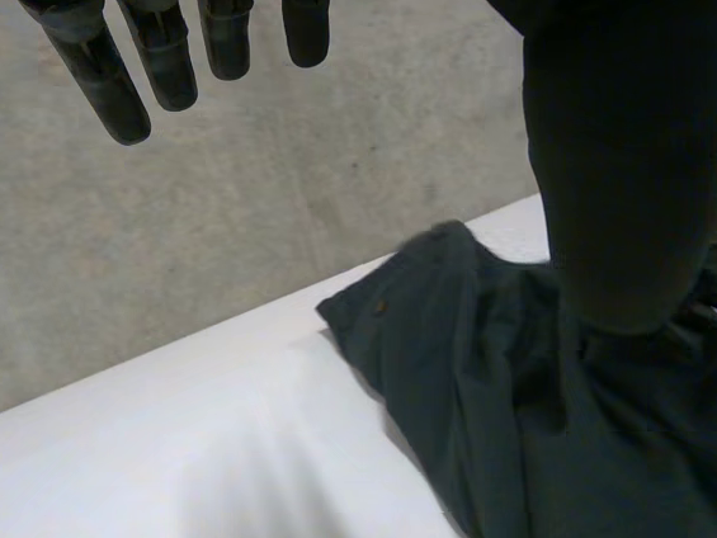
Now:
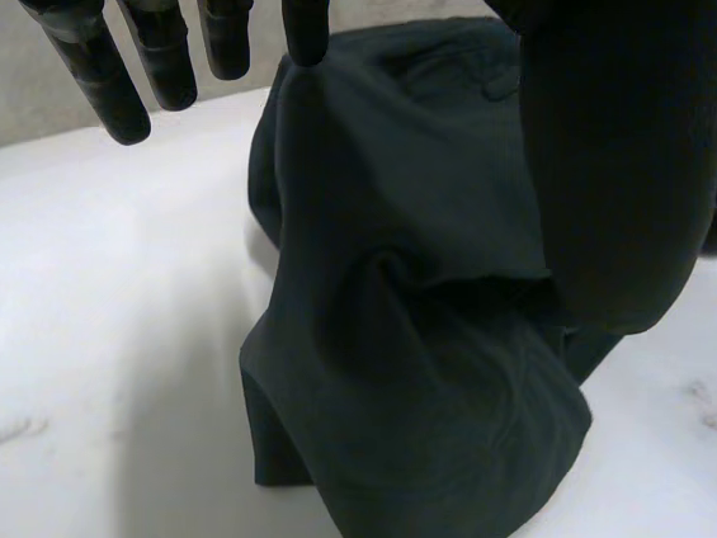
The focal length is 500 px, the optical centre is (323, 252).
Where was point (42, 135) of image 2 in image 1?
[70, 380]
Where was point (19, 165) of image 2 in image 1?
[51, 426]
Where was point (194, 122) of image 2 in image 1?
[219, 348]
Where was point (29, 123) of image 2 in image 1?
[58, 371]
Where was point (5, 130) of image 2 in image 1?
[34, 381]
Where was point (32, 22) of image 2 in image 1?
[59, 280]
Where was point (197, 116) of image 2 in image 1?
[220, 339]
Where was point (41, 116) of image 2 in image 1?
[68, 362]
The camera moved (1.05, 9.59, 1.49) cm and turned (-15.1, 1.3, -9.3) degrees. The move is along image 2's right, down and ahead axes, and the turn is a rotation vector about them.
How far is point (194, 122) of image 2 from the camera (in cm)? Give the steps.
Match in image 1: (219, 348)
Lens distortion: small
Without the rotation = (219, 348) rotated by (15.1, -1.3, 9.3) degrees = (205, 197)
Parallax in y = 197 - 122 = 75 px
Pixels from centre = 197 - 252 = -55 px
Depth = (focal length · move down - pixels from centre · move ahead) / parallax = (500 · 9.59 - (-55) · 1.49) / 75 = (4795 - (-81.95)) / 75 = 4876.95 / 75 = 65.0 cm
